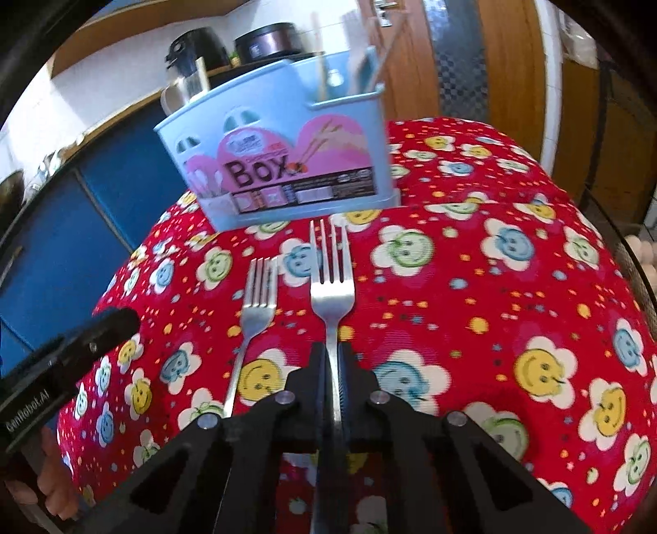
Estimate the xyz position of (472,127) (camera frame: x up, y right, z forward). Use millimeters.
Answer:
(237, 216, 279)

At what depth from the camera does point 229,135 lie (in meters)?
0.15

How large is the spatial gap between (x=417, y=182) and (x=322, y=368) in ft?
0.69

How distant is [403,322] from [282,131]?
0.14 metres

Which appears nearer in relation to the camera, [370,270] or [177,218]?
[370,270]

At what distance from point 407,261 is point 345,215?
6.7cm

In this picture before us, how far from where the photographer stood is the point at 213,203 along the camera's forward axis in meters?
0.21

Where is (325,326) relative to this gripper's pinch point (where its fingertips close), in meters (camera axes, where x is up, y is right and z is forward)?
(0.013, -0.004, 0.013)

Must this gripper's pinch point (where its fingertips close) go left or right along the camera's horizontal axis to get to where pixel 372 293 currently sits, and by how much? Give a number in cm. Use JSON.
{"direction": "right", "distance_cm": 2.4}

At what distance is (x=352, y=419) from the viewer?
0.07m

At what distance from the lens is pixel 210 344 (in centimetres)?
15.3

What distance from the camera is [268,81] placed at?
11.6cm

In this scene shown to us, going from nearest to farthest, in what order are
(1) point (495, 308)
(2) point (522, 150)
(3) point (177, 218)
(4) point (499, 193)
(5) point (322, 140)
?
(1) point (495, 308)
(5) point (322, 140)
(4) point (499, 193)
(2) point (522, 150)
(3) point (177, 218)

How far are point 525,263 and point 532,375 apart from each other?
0.241 ft

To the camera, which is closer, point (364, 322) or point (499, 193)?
point (364, 322)

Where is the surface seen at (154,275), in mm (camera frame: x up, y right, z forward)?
(11, -183, 217)

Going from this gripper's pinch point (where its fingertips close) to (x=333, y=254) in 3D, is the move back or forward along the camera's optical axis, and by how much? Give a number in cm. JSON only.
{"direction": "forward", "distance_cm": 4.2}

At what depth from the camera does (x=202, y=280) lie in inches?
7.59

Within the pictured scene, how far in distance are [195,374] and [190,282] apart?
0.09 m

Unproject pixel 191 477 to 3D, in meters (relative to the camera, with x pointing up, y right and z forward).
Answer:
(-0.047, -0.034, 0.041)

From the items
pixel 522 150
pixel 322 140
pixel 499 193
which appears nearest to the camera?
pixel 322 140

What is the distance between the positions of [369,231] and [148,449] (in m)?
0.22

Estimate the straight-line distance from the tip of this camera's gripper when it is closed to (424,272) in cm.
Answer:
7.3

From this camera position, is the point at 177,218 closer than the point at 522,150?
No

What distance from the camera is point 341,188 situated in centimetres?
18.0

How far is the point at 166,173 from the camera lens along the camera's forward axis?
0.53m

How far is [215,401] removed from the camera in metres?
0.12
